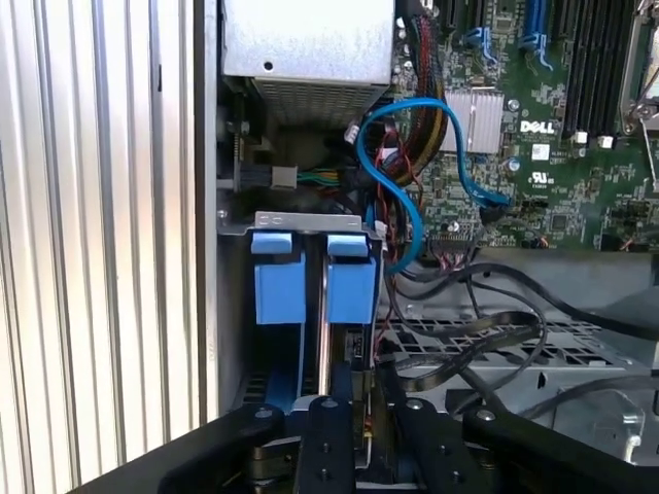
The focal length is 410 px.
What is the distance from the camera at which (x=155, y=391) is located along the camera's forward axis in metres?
0.337

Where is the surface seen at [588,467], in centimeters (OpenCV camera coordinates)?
(4.9, 4.1, 7.6)

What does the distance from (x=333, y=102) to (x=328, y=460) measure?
0.156 metres

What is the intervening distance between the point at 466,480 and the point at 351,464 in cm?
2.1

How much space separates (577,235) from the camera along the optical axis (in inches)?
12.74

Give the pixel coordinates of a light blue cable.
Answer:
[414, 217]

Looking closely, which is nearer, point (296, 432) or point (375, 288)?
point (296, 432)

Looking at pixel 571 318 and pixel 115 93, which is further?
pixel 571 318

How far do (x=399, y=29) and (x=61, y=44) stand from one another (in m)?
0.238

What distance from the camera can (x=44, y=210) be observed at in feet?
1.003

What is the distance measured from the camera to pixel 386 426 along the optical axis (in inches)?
4.24

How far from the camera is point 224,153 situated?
0.538 feet

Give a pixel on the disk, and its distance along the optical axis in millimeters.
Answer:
(350,292), 172 millimeters

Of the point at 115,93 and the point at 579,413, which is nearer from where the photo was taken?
the point at 579,413

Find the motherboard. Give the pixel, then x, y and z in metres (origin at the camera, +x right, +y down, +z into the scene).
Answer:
(546, 135), at (0.164, -0.088, 0.305)

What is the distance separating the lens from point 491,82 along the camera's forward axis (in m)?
0.293

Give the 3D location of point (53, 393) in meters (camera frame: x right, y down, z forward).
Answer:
(-0.225, 0.115, 0.329)

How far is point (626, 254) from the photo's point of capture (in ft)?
1.106

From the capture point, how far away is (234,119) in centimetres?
17.5

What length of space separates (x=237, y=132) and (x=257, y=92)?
0.019m
